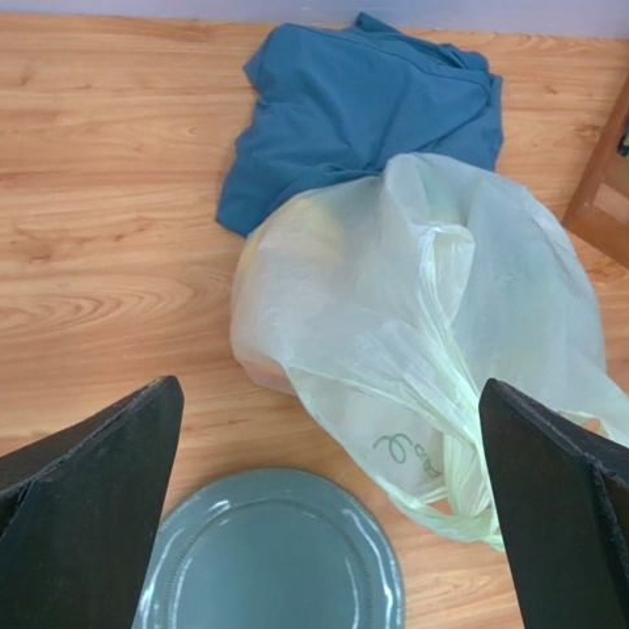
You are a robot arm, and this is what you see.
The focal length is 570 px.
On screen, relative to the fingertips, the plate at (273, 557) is lower.
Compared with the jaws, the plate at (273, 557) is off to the left.
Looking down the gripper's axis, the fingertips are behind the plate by 7 cm.
